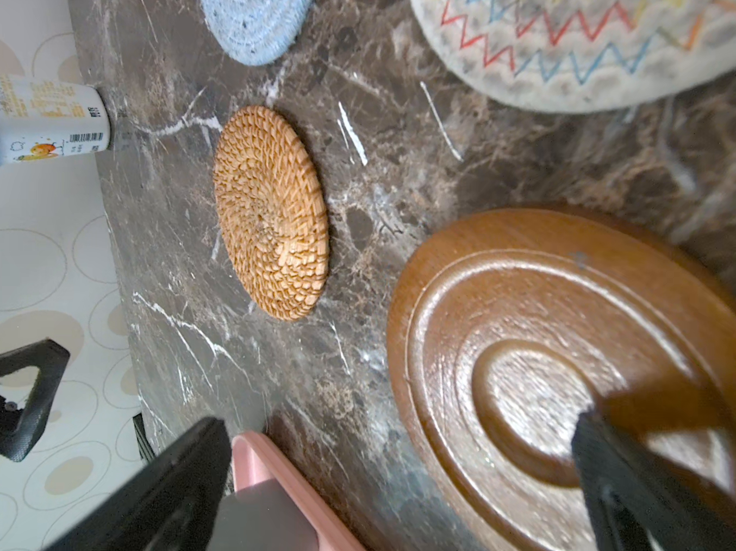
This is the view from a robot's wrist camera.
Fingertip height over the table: 1.6 inches
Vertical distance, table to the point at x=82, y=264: 1.0 inches
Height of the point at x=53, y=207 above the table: 1.7 inches
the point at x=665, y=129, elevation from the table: 0.0 inches
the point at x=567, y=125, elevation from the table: 0.0 inches
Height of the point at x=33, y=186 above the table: 2.2 inches
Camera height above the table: 3.9 inches
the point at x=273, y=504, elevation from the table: 0.8 inches
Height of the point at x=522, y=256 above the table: 0.6 inches
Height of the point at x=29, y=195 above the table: 2.4 inches
